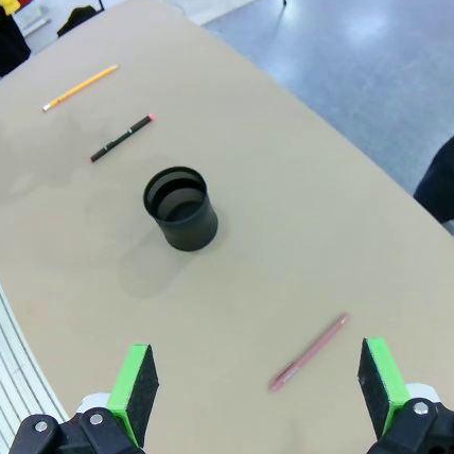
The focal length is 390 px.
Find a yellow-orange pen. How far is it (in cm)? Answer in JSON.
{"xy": [77, 88], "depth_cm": 69.6}
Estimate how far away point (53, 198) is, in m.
0.602
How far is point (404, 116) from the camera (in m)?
1.753
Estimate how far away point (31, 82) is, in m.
0.728
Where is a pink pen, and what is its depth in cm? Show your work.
Position in the image: (278, 381)
Edges: (270, 389), (348, 315)
Apparent size = √((348 - 270)² + (389 - 315)²) = 108 px
Physical size ≈ 14.0 cm
Depth = focal length × physical size / apparent size = 390 × 14.0 / 108 = 50.6 cm
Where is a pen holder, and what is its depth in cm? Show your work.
Position in the image: (174, 195)
Edges: (160, 172), (207, 243)
Apparent size = √((207 - 160)² + (243 - 172)²) = 85 px
Physical size ≈ 12.0 cm
Depth = focal length × physical size / apparent size = 390 × 12.0 / 85 = 55.1 cm
